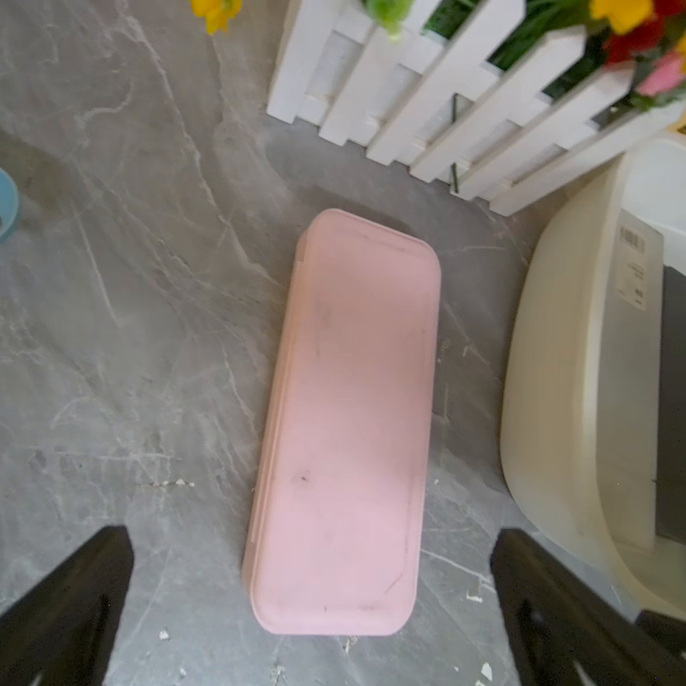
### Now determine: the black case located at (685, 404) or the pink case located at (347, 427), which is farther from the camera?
The black case

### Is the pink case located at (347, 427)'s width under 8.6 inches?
Yes

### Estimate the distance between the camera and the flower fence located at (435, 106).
8.7 inches

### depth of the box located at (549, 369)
9.0 inches

